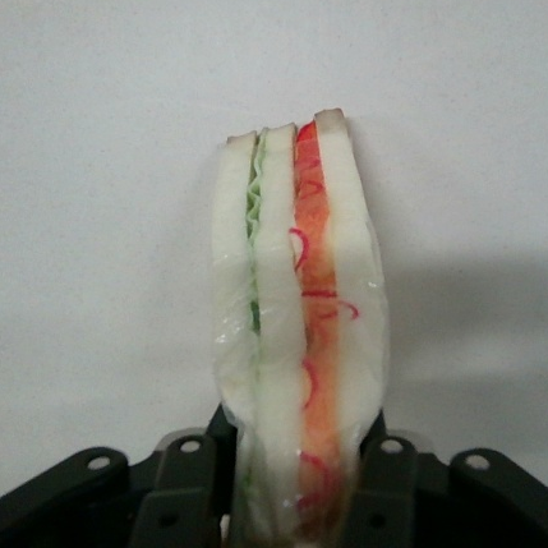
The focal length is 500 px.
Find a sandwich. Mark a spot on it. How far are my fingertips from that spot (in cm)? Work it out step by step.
Where the fingertips would meet: at (306, 406), depth ≈ 16.3 cm
Sandwich: at (299, 332), depth ≈ 12.4 cm
Forward = object depth − fingertip depth = 12.4 − 16.3 = -3.9 cm
Right of the fingertips ≈ 0.1 cm
Down from the fingertips ≈ -3.1 cm
Straight-line distance = √(forward² + right² + down²) = √((-3.9)² + 0.1² + (-3.1)²) = 5.0 cm
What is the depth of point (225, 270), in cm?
13.1
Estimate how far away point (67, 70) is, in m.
0.195
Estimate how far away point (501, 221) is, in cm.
19.9
